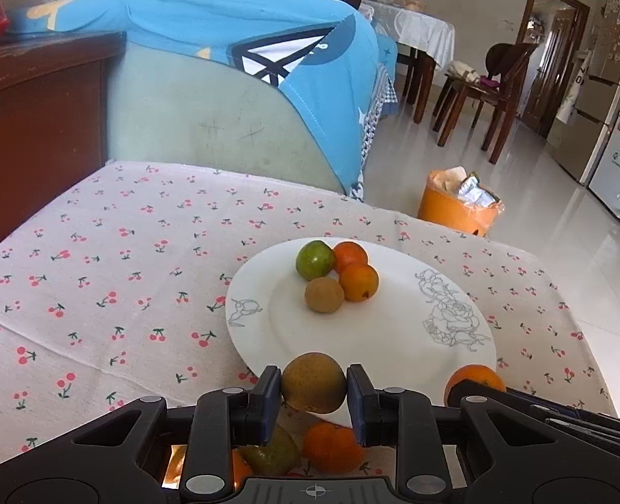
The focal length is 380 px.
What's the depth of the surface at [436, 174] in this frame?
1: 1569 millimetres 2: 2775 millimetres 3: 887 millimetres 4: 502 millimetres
3
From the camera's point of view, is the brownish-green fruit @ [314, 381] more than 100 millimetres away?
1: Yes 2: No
1
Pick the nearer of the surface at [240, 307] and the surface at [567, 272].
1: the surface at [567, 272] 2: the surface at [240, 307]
2
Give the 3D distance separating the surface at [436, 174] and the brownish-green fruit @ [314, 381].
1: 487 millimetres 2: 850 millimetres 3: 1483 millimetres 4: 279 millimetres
2
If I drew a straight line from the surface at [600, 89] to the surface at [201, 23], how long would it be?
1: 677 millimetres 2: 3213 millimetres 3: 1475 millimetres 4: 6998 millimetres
2
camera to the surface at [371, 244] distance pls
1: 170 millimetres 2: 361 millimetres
2
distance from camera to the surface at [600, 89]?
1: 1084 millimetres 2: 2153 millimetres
2
